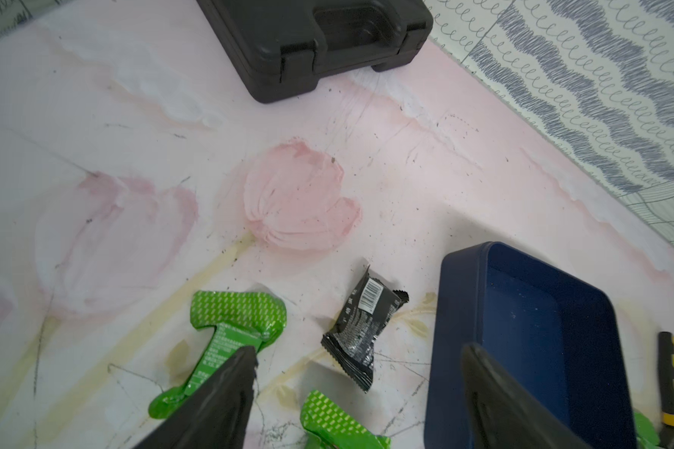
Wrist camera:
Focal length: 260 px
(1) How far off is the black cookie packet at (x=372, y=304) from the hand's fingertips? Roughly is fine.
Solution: It's 12 cm.
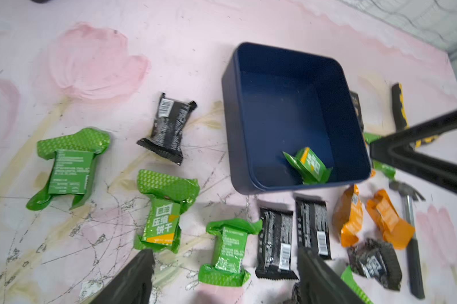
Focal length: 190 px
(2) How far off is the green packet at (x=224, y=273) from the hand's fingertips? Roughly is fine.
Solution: It's 14 cm.
